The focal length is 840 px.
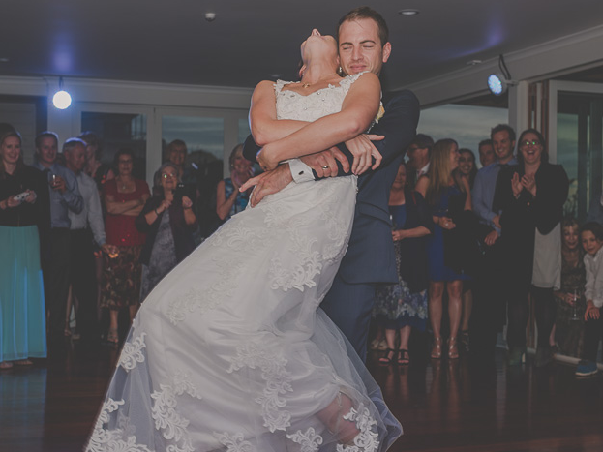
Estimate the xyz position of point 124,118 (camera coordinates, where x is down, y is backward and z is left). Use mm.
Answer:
(-1176, -9234, 1940)

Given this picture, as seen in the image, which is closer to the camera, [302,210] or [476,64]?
[302,210]

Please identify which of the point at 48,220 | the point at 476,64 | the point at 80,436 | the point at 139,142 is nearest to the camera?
the point at 80,436

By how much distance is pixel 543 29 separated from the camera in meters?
6.30

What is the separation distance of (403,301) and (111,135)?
178 inches

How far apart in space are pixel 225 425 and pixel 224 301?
0.30 m

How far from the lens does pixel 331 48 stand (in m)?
2.33

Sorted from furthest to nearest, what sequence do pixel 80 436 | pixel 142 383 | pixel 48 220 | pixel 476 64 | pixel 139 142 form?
pixel 139 142 > pixel 476 64 > pixel 48 220 > pixel 80 436 > pixel 142 383

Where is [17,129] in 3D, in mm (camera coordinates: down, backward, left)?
(-1103, -9629, 3236)

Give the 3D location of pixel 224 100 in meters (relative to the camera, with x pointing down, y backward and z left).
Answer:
(-1.41, -9.43, 0.87)

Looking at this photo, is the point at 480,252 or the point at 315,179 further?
the point at 480,252

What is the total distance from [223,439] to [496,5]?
173 inches

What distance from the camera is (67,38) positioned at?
683 cm

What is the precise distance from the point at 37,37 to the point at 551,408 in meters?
4.89

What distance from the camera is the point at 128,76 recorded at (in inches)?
345

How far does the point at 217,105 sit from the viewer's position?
30.8ft

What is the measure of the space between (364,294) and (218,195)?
4.09 m

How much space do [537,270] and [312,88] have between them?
4.12 meters

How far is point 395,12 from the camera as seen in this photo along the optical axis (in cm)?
589

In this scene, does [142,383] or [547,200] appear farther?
[547,200]

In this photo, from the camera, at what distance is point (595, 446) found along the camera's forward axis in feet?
11.5

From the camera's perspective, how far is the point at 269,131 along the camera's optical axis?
222cm

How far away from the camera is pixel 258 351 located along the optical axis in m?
2.04
